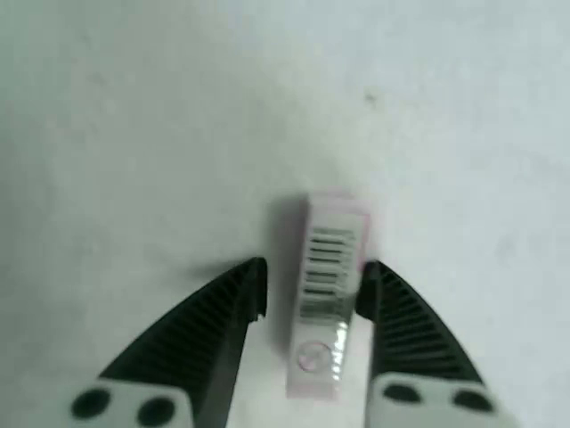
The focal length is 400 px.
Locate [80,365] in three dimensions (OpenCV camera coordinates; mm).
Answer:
(-73, 51, 137)

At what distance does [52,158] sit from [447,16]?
0.121 meters

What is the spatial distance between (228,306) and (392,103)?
0.076m

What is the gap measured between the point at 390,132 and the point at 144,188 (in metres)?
0.077

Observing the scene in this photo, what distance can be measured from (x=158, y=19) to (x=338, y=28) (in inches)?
1.96

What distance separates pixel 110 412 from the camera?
7.4 cm

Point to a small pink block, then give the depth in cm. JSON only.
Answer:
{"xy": [324, 293], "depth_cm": 12.6}

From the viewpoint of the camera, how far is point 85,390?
0.079 metres

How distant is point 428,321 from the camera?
0.328ft

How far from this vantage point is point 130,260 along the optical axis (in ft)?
0.425

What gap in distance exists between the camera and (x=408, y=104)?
0.118 metres

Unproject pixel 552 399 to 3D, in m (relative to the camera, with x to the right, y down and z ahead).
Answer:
(0.097, 0.069, 0.150)

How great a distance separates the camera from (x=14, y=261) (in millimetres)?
124

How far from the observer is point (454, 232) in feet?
0.423

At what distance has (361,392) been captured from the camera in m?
0.145

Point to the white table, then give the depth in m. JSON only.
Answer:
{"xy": [134, 106], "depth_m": 0.118}
